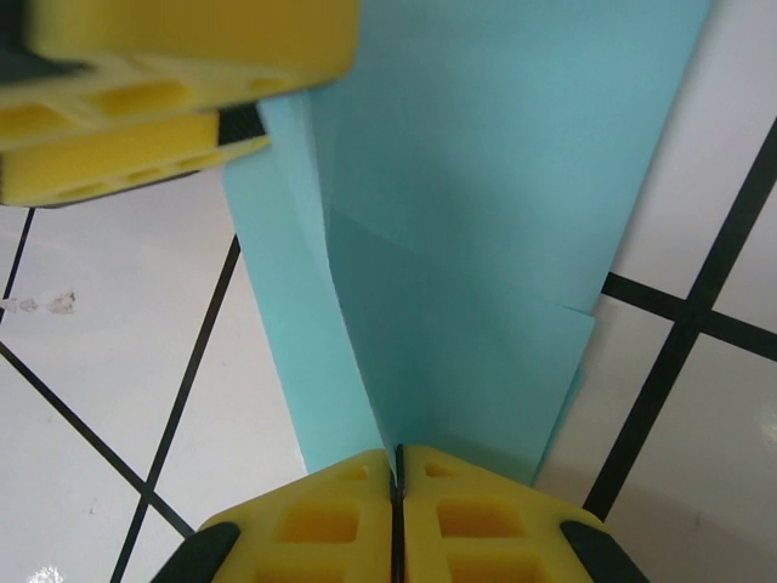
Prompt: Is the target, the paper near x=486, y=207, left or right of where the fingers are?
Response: right

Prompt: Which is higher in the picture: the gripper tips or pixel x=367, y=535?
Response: the gripper tips

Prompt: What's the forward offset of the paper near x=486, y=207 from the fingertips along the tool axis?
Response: 0.024 m

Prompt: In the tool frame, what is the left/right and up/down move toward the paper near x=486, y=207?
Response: right: 0.017 m, up: 0.046 m

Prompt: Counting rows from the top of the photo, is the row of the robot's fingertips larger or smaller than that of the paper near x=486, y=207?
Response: larger

